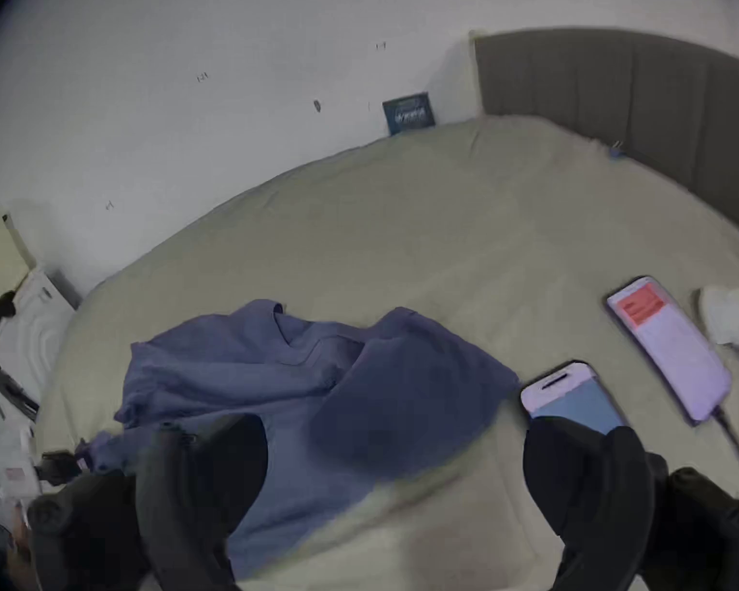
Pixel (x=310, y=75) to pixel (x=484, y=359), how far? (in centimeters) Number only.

97.9

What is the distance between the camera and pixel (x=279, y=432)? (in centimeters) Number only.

21.5

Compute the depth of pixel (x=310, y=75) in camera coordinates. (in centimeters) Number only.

71.0

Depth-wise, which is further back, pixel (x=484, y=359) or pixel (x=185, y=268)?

pixel (x=185, y=268)

